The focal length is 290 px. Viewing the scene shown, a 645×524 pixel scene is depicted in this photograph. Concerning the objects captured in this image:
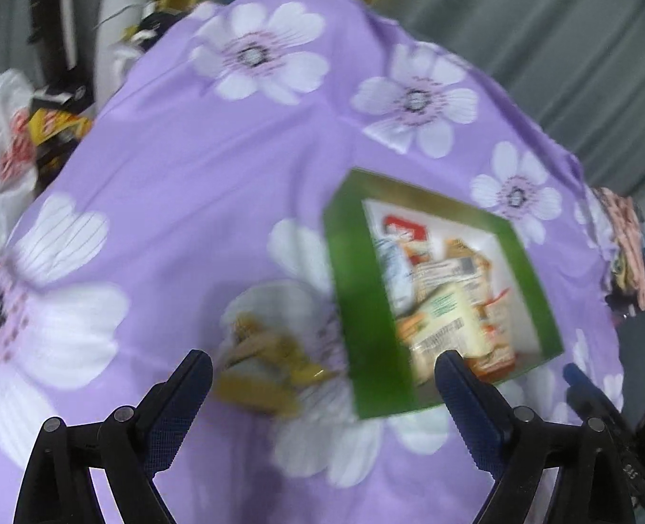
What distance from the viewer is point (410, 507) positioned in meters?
0.164

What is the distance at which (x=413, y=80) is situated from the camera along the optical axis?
40.9 centimetres

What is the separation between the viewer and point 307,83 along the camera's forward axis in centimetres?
42.8

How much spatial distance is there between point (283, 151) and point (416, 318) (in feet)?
0.738

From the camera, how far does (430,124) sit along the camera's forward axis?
1.497 feet

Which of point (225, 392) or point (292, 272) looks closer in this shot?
point (225, 392)

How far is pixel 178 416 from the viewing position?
0.076 meters

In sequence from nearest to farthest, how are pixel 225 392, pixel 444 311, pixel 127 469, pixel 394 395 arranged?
pixel 127 469, pixel 225 392, pixel 394 395, pixel 444 311

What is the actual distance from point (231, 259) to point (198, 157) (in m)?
0.121

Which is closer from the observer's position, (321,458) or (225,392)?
(225,392)

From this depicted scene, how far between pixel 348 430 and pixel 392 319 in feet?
0.303

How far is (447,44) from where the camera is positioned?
652 mm

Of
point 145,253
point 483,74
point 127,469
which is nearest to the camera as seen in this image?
point 127,469

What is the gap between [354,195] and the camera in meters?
0.232

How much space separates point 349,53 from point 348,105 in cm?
9.6

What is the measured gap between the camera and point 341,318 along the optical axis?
0.232 metres

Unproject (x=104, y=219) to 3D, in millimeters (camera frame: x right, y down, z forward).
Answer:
(-174, -35, 185)

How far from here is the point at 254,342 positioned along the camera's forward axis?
6.16 inches

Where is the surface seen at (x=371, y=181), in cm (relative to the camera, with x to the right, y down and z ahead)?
(4.5, -7.4, 25.9)

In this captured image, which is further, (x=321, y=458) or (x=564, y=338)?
(x=564, y=338)

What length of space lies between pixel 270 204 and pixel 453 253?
8.60 inches

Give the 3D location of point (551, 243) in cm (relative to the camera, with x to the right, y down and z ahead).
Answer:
(51.9, -4.6, 51.3)

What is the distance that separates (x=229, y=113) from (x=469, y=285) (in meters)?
0.340
